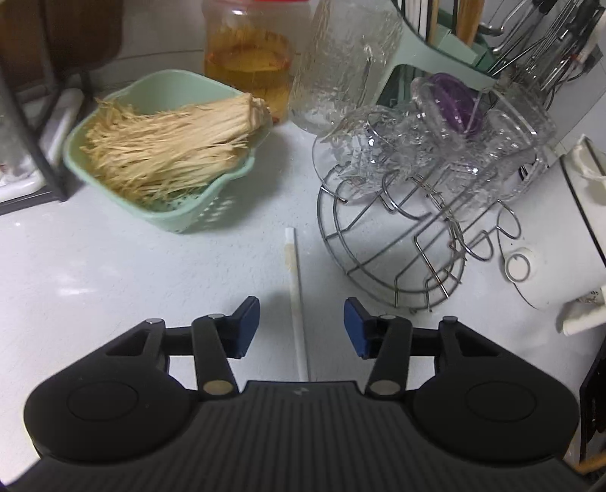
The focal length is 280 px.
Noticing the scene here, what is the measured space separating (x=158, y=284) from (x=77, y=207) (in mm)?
111

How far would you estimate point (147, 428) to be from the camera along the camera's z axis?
4.1 centimetres

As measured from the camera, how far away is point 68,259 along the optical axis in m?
0.17

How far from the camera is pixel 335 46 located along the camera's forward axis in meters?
0.21

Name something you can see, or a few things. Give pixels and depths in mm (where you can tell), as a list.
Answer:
- white countertop [114,273]: 181 mm
- wire glass rack [397,246]
- white chopstick [295,303]: 206 mm

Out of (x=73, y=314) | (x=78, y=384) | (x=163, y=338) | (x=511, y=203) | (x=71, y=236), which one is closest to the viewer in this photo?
(x=78, y=384)

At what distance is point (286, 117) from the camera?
295 mm

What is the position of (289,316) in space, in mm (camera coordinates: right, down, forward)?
(-9, 57, 202)

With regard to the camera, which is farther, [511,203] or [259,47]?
[511,203]

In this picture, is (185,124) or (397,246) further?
(397,246)

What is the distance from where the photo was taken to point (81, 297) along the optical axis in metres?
0.16

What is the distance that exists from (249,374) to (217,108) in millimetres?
176

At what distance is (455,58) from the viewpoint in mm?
208

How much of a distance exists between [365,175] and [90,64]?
25.6cm

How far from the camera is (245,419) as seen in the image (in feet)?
0.16

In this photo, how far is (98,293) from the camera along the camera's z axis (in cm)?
17.0

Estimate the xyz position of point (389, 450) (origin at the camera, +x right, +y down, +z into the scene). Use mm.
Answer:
(16, 39, 39)

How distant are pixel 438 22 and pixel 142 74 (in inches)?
14.05
